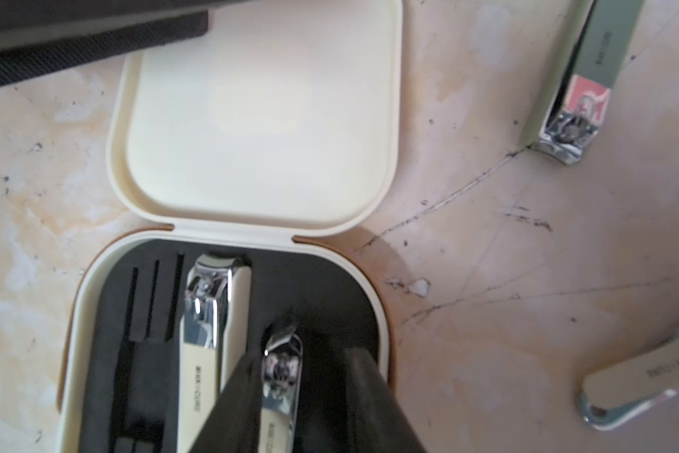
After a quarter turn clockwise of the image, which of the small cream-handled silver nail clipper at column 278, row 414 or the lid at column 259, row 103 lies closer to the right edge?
the lid

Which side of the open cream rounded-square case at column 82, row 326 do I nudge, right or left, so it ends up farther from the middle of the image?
right

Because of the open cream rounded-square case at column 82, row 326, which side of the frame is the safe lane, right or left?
right

